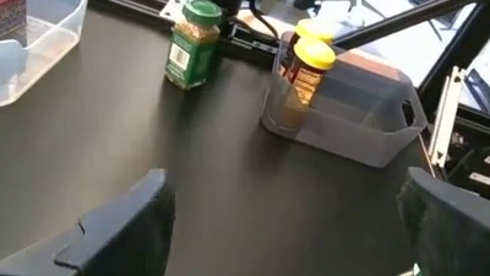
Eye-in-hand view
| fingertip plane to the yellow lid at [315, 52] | 368 millimeters. |
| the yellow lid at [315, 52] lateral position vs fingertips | 65 millimeters right. |
